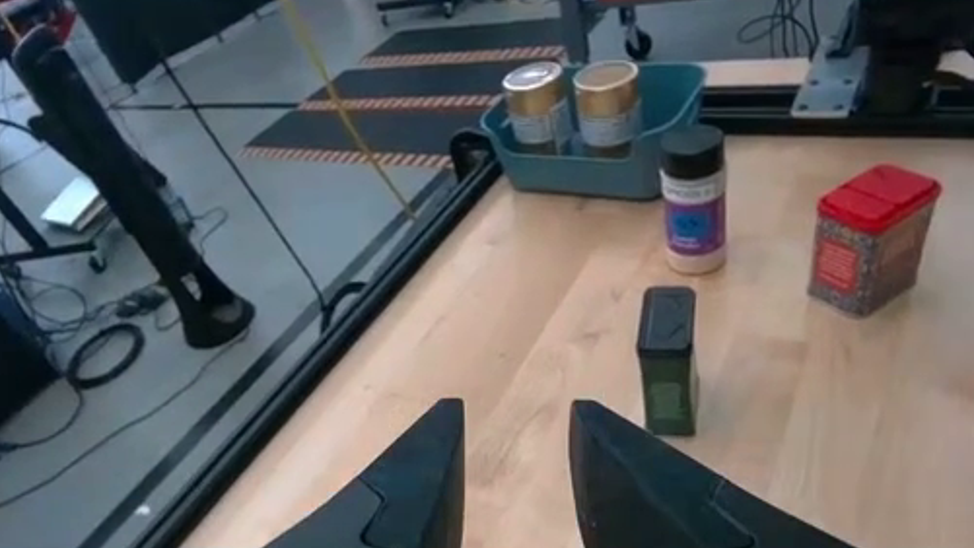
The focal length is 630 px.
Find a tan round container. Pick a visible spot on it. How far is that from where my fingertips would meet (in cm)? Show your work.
Where the fingertips would meet: at (514, 436), depth ~ 11.0 cm
Tan round container: at (609, 98), depth ~ 55.8 cm
Ahead = object depth - fingertip depth = 55.8 - 11.0 = 44.8 cm
Right of the fingertips ~ 12.6 cm
Down from the fingertips ~ -22.2 cm
Total distance = sqrt(ahead**2 + right**2 + down**2) = sqrt(44.8**2 + 12.6**2 + (-22.2)**2) = 51.6 cm
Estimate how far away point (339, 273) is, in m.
2.191
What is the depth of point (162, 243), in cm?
193.0
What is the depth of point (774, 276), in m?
0.486
